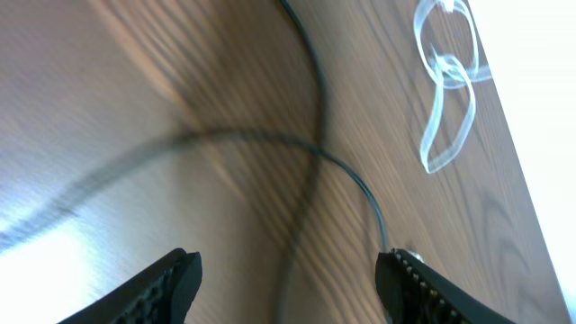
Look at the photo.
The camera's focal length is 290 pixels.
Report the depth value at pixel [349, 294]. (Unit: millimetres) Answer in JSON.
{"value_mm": 284}
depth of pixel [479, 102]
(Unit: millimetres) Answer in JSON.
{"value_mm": 370}
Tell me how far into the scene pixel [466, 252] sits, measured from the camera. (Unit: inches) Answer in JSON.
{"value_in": 14.8}
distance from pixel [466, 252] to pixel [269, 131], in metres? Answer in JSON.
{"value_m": 0.319}
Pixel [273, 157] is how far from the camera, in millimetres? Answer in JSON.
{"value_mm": 234}
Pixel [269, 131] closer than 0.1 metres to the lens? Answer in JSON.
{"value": false}
